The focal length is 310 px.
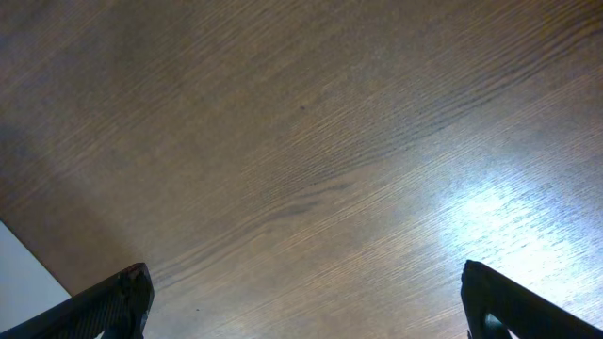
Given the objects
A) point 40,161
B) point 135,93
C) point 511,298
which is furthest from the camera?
point 40,161

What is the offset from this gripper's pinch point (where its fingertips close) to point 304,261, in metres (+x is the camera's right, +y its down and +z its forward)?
(0.007, 0.068, 0.243)

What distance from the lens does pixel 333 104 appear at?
0.986 feet

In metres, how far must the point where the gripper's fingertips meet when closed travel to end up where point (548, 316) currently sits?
0.061

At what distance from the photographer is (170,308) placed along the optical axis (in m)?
0.364

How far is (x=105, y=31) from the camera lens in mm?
302

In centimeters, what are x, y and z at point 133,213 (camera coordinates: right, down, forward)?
(-18.5, 5.0, 34.1)

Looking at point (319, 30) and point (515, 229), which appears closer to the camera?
point (319, 30)

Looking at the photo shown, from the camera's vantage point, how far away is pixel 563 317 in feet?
0.204

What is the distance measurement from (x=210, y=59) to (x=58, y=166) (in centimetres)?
21.1

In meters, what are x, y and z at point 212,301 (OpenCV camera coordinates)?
(-0.101, 0.157, 0.357)

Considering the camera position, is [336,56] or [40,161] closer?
[336,56]

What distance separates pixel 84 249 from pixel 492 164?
1.501 feet

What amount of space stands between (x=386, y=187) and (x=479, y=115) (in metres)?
0.112

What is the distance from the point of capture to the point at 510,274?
12.73 inches

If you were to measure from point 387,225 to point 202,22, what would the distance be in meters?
0.277

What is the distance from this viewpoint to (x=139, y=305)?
8.9 centimetres

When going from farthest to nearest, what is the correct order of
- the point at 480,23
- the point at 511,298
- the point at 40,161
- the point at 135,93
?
the point at 40,161, the point at 135,93, the point at 480,23, the point at 511,298

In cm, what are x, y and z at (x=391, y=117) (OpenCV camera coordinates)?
(9.1, -5.0, 29.9)

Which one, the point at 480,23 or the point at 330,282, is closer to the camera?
the point at 480,23

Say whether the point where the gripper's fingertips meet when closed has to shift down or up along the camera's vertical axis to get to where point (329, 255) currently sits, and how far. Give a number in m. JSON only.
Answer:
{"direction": "down", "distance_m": 0.061}

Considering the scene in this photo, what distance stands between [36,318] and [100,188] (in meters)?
0.321

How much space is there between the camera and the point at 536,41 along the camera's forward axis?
27.6cm

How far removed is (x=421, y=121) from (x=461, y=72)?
0.057 metres

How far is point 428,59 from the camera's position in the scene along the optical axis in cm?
28.6

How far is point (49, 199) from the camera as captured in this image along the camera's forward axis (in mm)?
345

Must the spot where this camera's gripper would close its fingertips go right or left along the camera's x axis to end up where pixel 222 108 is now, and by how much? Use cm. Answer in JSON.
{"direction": "left", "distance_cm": 7.7}
